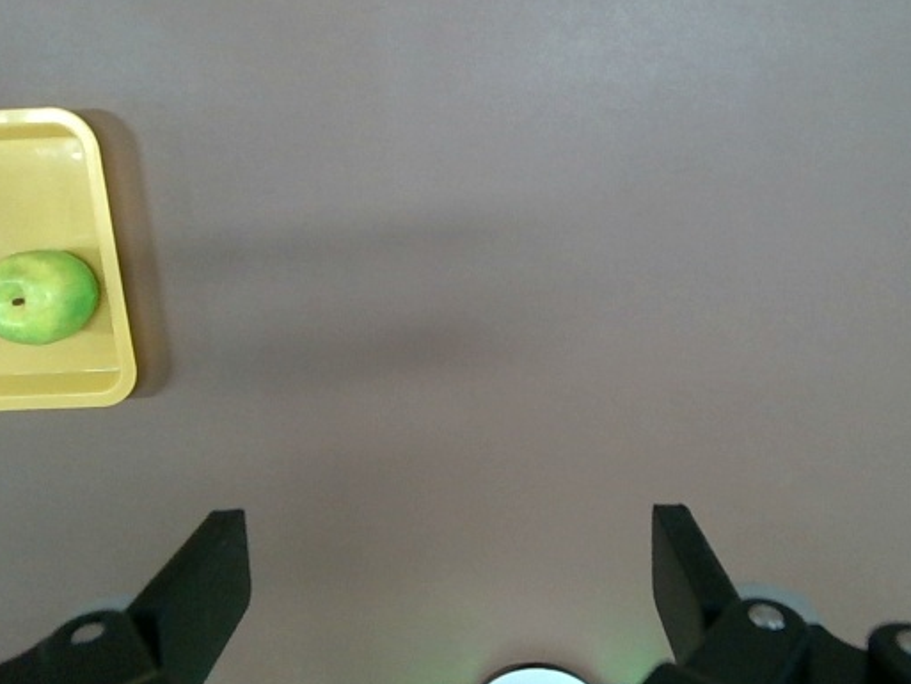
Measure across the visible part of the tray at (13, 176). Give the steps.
Physical size ~ 26.7 cm
Opposite edges: (20, 109), (30, 407)
Size in the image = sqrt((30 - 20)**2 + (407 - 109)**2) = 298 px
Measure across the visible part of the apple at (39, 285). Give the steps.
Physical size ~ 7.7 cm
Opposite edges: (39, 251), (39, 343)
Size in the image = 343 - 251 = 92 px
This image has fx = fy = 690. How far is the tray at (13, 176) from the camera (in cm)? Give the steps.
Distance from the camera = focal length * physical size / size in the image = 690 * 26.7 / 298 = 61.8 cm
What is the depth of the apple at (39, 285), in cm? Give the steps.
Distance from the camera = focal length * physical size / size in the image = 690 * 7.7 / 92 = 57.8 cm
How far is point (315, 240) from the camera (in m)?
0.607
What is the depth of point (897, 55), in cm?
55.5
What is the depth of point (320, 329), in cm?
62.5
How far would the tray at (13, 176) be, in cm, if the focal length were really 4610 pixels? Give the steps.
Distance from the camera = focal length * physical size / size in the image = 4610 * 26.7 / 298 = 413.0 cm
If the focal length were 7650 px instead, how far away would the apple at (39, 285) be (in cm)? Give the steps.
Distance from the camera = focal length * physical size / size in the image = 7650 * 7.7 / 92 = 640.3 cm
